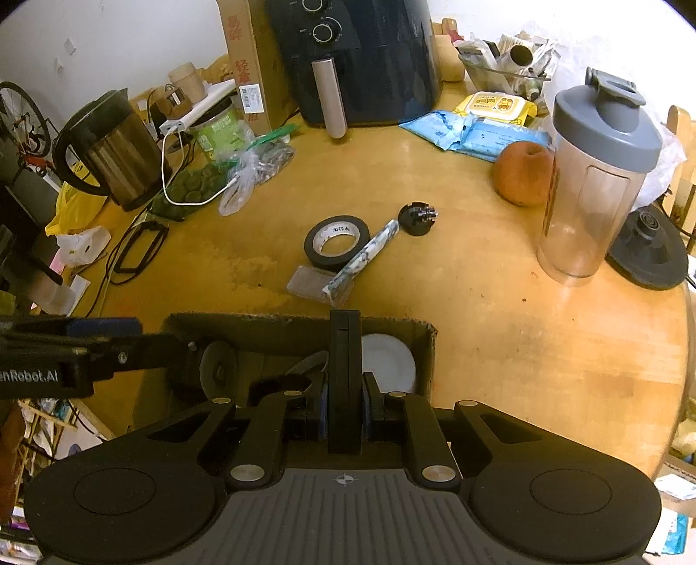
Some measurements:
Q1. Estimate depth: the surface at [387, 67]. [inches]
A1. 16.0in

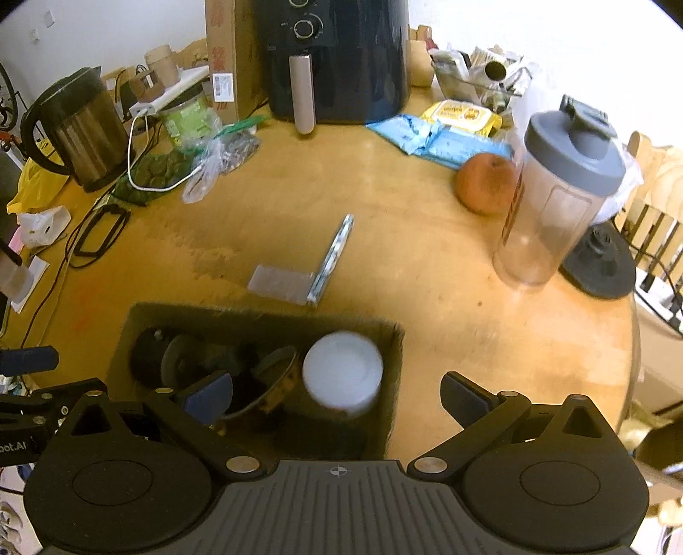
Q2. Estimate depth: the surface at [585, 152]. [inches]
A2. 6.2in

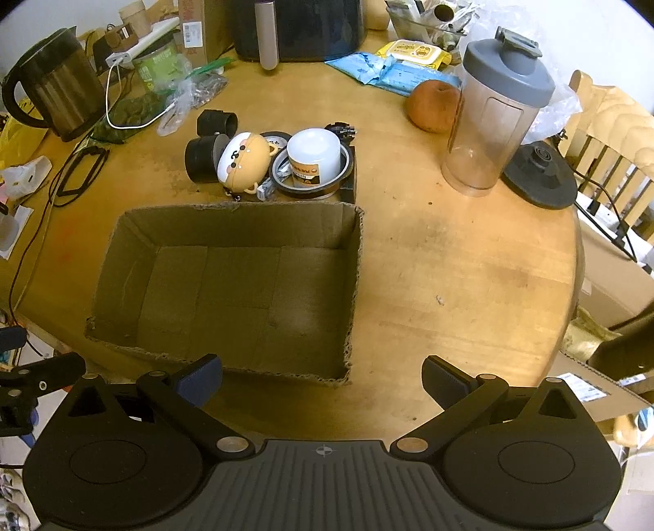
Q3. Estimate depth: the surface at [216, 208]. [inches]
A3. 10.0in

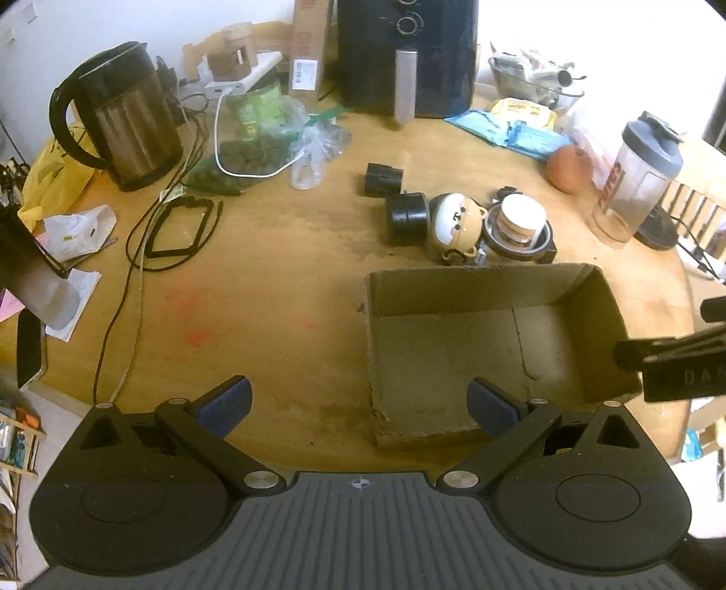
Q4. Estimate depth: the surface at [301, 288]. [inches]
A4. 14.3in

